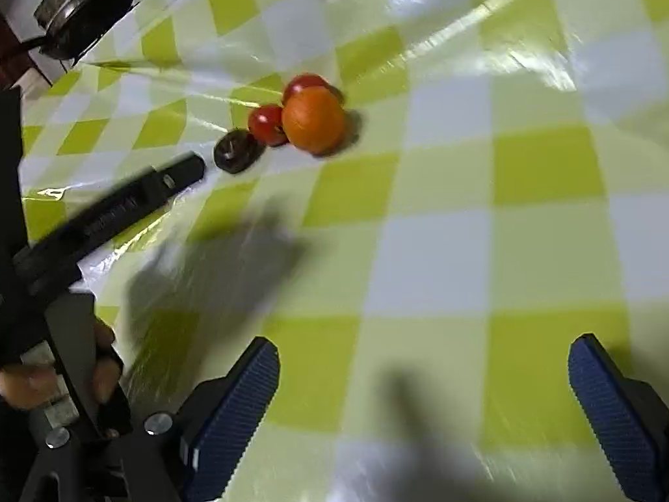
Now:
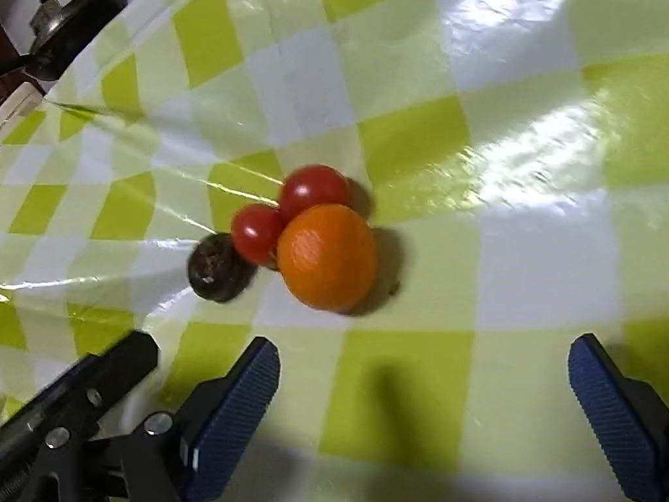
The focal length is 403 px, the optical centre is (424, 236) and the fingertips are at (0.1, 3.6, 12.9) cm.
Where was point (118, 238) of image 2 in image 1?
[156, 145]
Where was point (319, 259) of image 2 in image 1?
[308, 114]
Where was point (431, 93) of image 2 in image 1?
[380, 25]
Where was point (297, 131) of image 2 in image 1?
[295, 57]
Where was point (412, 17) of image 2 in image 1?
out of view
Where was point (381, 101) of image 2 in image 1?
[351, 33]
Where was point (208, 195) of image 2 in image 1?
[229, 108]
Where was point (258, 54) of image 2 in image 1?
[269, 10]
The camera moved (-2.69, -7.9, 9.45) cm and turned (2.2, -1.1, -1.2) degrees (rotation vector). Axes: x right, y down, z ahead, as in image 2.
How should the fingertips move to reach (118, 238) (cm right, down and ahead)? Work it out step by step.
In image 1: (156, 145)
Lens distortion: too large to triangulate
Depth ≈ 22.3 cm
Right of the camera ≈ -21.5 cm
Down from the camera ≈ 0.1 cm
Offset = (right, down, depth) − fingertips = (-21.5, 0.1, 22.3) − (0.1, 3.6, 12.9) = (-21.6, -3.5, 9.4) cm
Would closing now pinch that exact spot? no
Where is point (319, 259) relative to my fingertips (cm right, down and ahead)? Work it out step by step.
In image 1: (308, 114)
Lens distortion: too large to triangulate
Depth ≈ 15.4 cm
Right of the camera = (x − centre x) × depth ÷ focal length = (319 − 424) × 15.4 ÷ 403 = -4.0 cm
Down from the camera = (y − centre y) × depth ÷ focal length = (259 − 236) × 15.4 ÷ 403 = 0.9 cm
Offset = (right, down, depth) − fingertips = (-4.0, 0.9, 15.4) − (0.1, 3.6, 12.9) = (-4.1, -2.7, 2.5) cm
Would closing now pinch that exact spot? no
